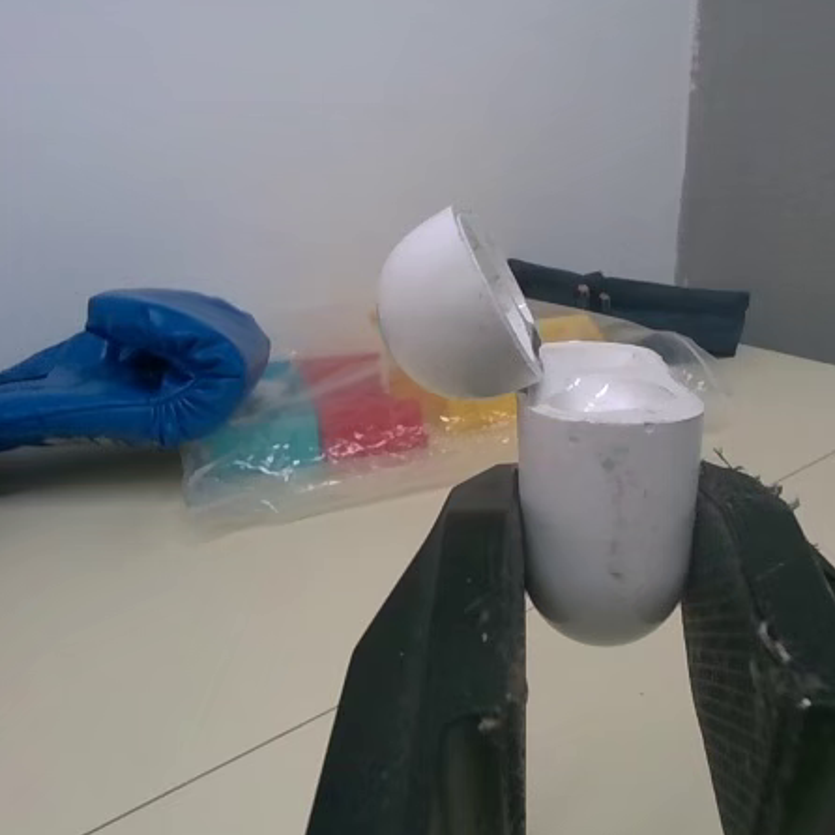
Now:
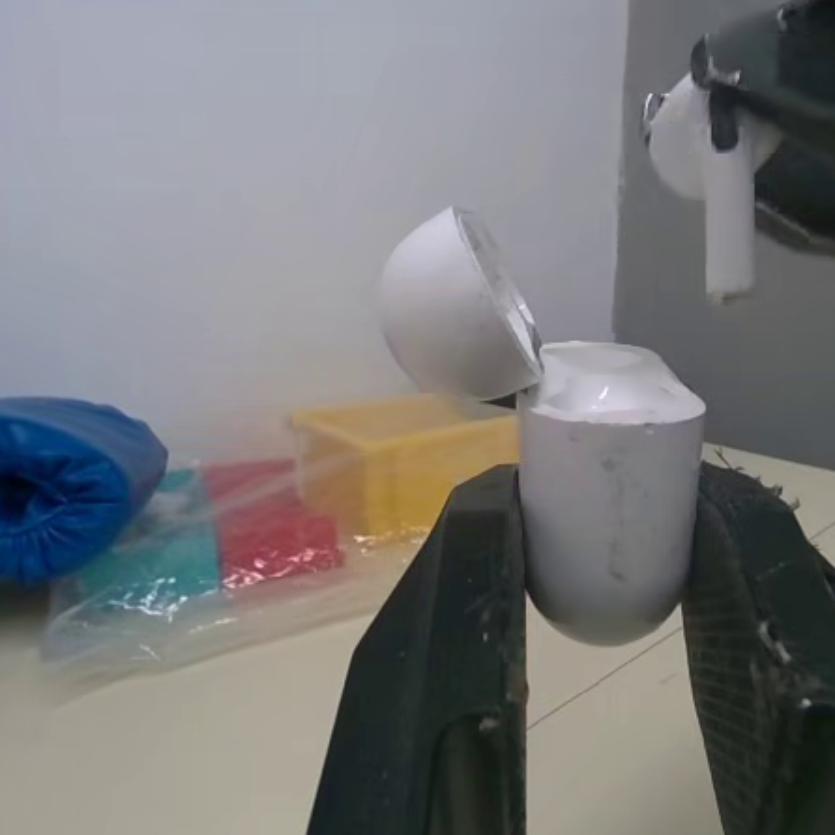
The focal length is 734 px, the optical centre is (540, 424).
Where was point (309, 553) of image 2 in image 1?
[401, 428]
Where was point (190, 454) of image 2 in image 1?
[288, 345]
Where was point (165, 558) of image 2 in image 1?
[276, 430]
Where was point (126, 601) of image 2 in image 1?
[249, 462]
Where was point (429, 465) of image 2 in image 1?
hidden
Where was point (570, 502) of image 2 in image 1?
moved
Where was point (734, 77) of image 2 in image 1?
moved
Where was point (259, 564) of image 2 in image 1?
[358, 436]
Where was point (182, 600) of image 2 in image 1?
[295, 463]
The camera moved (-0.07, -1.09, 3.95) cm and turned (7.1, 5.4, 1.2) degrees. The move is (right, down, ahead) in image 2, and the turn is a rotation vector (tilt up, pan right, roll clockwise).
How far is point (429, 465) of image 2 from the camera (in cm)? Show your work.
Same point in image 1: hidden, so can't triangulate
Depth ≈ 53.4 cm
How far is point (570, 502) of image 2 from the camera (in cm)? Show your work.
Same point in image 1: it moved, so can't triangulate
Depth ≈ 7.8 cm
